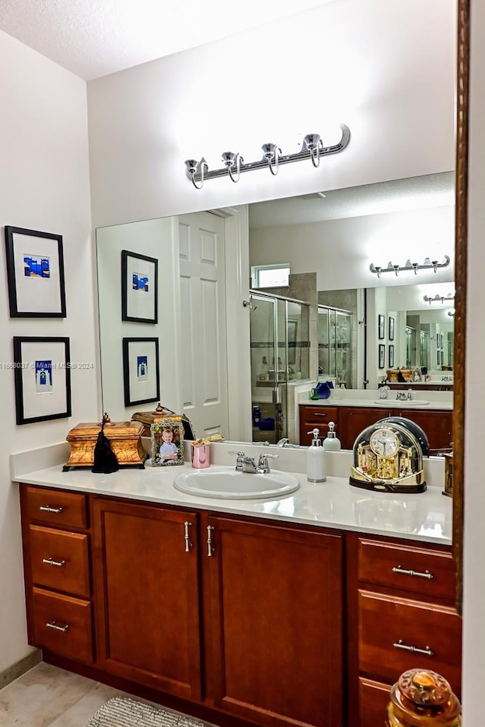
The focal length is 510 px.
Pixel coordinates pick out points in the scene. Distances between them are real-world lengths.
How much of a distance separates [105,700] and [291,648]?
952 mm

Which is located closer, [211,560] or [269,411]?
[211,560]

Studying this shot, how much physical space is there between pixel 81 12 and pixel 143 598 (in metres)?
2.41

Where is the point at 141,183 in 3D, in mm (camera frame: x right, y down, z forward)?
(-513, -909, 2585)

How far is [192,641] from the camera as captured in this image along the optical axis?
1.91 metres

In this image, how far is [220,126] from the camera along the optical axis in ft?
7.78

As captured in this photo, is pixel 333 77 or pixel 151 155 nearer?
pixel 333 77

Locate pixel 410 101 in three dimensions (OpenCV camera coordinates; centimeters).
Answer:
(64, -100, 195)

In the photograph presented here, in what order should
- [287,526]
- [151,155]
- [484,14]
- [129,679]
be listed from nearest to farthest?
[484,14] < [287,526] < [129,679] < [151,155]

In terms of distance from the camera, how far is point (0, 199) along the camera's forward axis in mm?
2250

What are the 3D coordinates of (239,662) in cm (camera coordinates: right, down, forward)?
(-1, 107, 182)

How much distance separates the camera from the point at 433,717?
2.17ft

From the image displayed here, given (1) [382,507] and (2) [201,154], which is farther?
(2) [201,154]

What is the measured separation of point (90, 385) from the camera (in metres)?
2.74

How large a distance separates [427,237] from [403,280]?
189 millimetres

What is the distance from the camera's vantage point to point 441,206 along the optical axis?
197 cm

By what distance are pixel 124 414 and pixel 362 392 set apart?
49.9 inches

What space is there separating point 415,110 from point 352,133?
249 mm

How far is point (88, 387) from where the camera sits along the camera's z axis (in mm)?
2727

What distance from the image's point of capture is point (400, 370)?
6.83 feet

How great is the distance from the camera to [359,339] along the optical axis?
2.16 m

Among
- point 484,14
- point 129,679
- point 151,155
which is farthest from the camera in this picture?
point 151,155

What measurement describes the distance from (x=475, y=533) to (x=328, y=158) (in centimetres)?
198
